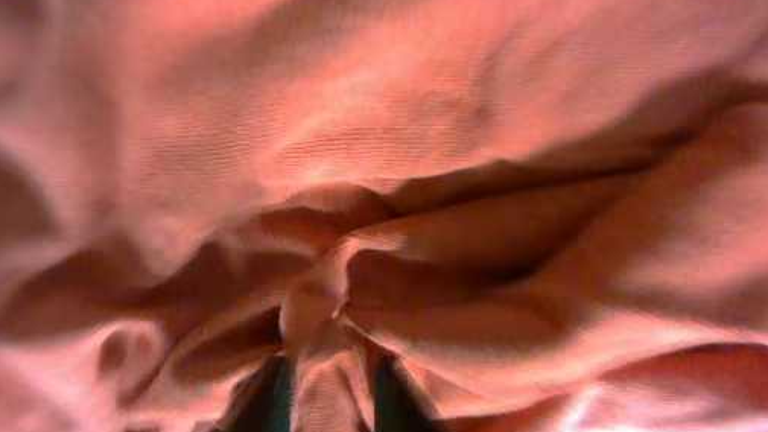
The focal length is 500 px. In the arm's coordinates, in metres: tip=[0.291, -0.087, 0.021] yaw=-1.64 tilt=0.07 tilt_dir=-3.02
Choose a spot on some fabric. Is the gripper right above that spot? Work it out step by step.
Fabric: at (329, 149)
Going straight down, the gripper lands at: (330, 346)
Error right in the picture ≈ -0.001 m
Error up in the picture ≈ 0.039 m
Picture right, in the arm's axes = (cos(yaw), sin(yaw)) = (cos(-1.64), sin(-1.64)) = (-0.069, -0.998)
Picture up, in the arm's axes = (-sin(yaw), cos(yaw)) = (0.998, -0.069)
Move = error right × picture right + error up × picture up = -0.001 × (-0.069, -0.998) + 0.039 × (0.998, -0.069) = (0.039, -0.002) m
New position = tip + move = (0.291, -0.087) + (0.039, -0.002) = (0.330, -0.089) m
Length of the move = √(0.039² + (-0.002)²) = 0.039 m
Lined up (within 0.02 m)? 0.039 ≥ 0.02, so no
